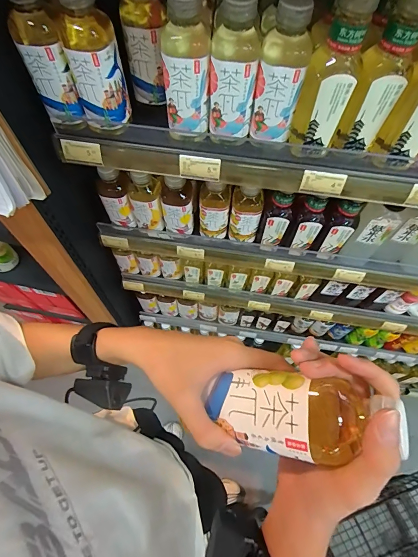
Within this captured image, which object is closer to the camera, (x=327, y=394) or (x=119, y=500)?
(x=327, y=394)

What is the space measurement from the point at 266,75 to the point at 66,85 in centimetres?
28.1

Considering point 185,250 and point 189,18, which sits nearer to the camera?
point 189,18

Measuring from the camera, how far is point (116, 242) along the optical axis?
2.486 feet

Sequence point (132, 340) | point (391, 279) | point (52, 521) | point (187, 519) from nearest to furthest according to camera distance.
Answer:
point (52, 521)
point (132, 340)
point (187, 519)
point (391, 279)

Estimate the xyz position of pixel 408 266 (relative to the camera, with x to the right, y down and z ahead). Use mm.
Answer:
(437, -30, 682)

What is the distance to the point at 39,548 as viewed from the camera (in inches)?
8.44

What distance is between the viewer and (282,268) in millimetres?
733

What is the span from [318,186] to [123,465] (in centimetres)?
47.5

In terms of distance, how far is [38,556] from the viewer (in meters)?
0.210

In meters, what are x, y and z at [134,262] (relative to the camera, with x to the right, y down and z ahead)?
(-0.212, -0.049, 0.892)

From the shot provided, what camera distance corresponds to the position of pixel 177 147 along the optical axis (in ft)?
1.623

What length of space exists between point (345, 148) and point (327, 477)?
0.426 meters

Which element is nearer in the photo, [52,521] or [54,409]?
[52,521]

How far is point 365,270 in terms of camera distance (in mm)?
706

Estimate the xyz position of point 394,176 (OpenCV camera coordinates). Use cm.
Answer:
(28.5, -15.8, 47.2)

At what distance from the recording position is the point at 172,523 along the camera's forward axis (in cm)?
41.5

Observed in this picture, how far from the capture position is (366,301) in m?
0.873

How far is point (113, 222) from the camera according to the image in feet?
2.327

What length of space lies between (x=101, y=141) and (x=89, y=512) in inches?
18.88

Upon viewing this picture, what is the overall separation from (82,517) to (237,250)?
55.1 cm

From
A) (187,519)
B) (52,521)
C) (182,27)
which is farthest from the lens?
(187,519)

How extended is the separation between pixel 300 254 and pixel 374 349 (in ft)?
2.351
